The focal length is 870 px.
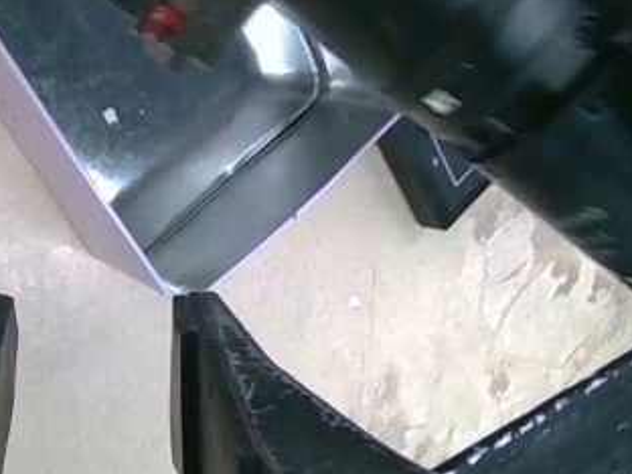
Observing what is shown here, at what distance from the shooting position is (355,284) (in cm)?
37.5

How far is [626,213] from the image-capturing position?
0.178 metres

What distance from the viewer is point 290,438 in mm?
89

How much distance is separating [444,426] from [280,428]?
0.347 m

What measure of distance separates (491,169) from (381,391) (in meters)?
0.225

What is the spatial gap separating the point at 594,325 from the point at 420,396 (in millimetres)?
122

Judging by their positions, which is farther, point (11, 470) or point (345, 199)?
point (345, 199)

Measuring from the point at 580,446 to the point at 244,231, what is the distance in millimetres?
279

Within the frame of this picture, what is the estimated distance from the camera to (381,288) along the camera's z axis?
0.384m

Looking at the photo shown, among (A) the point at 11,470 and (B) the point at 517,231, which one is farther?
(B) the point at 517,231

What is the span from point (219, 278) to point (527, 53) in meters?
0.132

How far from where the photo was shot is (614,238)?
0.184m

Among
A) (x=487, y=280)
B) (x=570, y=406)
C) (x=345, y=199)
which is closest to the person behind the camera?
(x=345, y=199)

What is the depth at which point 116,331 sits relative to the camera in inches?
12.07

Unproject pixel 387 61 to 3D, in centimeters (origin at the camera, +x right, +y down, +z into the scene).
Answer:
(1.3, -3.4, 17.3)

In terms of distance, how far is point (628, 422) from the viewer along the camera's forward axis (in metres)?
0.513

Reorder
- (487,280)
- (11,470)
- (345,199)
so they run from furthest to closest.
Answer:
(487,280) > (345,199) > (11,470)

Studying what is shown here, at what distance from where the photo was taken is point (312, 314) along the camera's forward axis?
0.363 meters

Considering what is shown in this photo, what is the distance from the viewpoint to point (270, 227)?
279 millimetres

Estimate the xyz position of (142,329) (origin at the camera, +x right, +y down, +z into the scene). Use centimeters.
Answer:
(-6.3, 3.3, 31.3)

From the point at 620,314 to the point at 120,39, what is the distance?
12.87 inches

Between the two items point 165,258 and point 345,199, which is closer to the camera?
point 165,258

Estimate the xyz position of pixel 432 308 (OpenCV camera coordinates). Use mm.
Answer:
(49, 31, 406)
